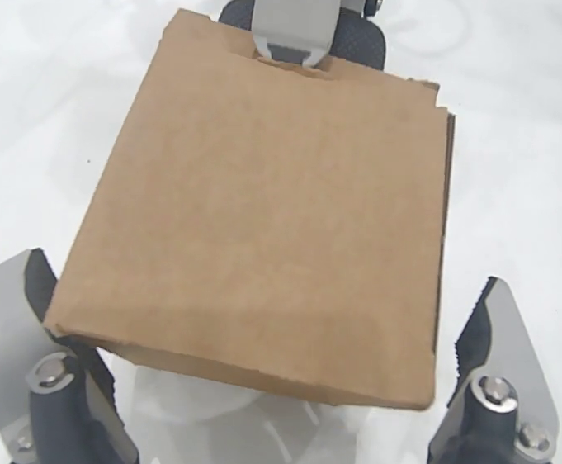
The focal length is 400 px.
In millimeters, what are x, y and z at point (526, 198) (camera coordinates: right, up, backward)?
(128, 18, -204)

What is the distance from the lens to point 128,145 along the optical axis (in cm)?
9.9

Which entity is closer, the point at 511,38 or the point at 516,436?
the point at 516,436

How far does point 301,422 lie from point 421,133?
0.362 feet

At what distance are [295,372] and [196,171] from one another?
52 mm

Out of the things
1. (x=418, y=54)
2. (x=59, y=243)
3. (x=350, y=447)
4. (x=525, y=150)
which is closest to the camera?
(x=350, y=447)

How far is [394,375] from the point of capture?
8.2 cm

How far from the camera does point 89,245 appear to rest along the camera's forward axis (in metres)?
0.086

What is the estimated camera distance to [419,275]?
3.64 inches

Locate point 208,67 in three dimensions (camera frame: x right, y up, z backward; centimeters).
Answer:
(-2.0, 4.5, -11.2)

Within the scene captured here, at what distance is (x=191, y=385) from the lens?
0.489 feet

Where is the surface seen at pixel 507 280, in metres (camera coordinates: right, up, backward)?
(0.106, -0.022, -0.182)

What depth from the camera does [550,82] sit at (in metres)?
0.246

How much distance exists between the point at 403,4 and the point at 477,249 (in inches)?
6.98

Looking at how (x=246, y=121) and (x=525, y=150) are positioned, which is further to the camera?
(x=525, y=150)

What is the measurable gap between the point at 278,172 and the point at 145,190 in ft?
0.105

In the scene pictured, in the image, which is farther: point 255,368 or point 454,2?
point 454,2

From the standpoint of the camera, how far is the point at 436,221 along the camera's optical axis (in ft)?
0.326

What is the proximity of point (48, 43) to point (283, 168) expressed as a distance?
0.207m

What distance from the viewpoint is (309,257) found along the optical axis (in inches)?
3.49

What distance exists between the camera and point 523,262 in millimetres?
187

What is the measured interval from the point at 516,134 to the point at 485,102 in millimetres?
26

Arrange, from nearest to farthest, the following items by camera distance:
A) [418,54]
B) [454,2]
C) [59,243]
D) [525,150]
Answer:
[59,243], [525,150], [418,54], [454,2]
